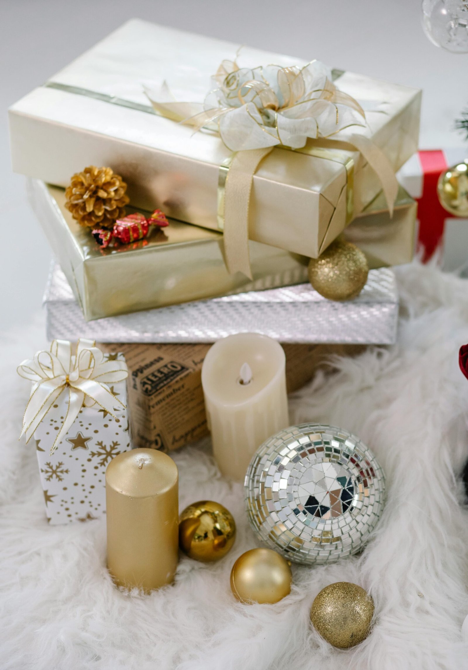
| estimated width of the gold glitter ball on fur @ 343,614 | 5.9 centimetres |
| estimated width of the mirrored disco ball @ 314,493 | 12.8 centimetres |
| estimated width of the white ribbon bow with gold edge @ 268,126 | 21.4 centimetres |
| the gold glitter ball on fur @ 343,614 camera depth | 94.7 centimetres |
